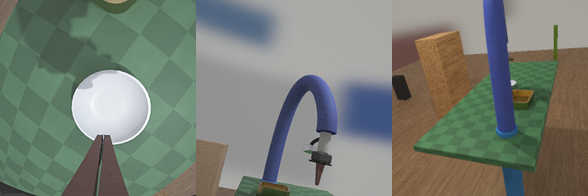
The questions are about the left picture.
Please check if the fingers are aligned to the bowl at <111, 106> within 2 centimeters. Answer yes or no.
Yes.
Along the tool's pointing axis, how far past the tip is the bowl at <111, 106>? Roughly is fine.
0.09 meters.
